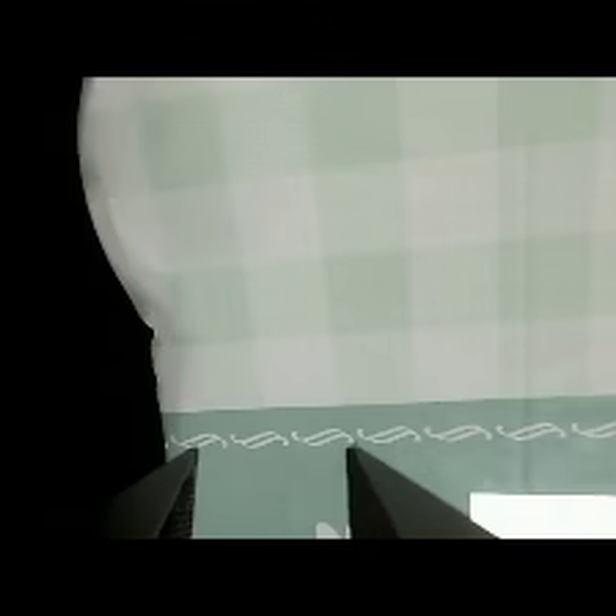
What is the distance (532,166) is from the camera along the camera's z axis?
283 mm

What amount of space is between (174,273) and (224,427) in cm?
9.4

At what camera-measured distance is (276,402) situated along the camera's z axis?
0.35 meters

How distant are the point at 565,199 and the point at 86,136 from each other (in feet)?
0.75

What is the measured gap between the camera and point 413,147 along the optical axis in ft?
0.94

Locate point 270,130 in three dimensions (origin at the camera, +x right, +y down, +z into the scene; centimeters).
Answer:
(0.2, -9.9, 29.5)

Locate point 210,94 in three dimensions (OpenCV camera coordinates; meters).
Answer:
(-0.026, -0.115, 0.293)

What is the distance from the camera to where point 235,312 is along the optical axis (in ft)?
1.09

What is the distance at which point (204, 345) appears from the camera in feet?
1.12

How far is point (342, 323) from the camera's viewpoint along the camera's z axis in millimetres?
326

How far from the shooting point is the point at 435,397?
333mm

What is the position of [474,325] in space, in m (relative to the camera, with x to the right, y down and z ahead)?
(0.103, -0.008, 0.315)

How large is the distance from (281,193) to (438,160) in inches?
2.92

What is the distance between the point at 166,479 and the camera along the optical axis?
0.16m

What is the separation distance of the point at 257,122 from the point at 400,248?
0.09m

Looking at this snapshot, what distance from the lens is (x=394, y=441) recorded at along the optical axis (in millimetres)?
348

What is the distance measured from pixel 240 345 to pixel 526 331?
0.14 m

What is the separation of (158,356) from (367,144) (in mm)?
157
